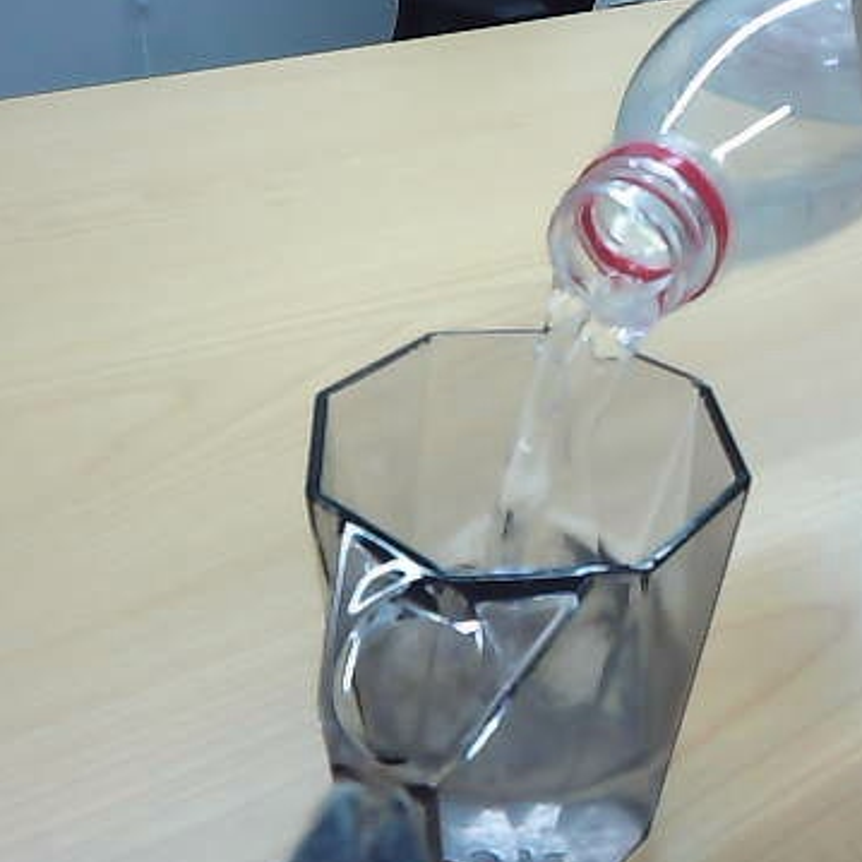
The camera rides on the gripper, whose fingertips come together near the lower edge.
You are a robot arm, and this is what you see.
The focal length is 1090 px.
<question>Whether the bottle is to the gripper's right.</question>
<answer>yep</answer>
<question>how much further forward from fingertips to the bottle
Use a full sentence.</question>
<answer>The along-axis distance from the fingertips to the bottle works out to 14.5 centimeters.</answer>
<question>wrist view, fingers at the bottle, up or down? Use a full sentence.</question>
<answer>To face the bottle head-on, the arm should shift in its camera frame up.</answer>
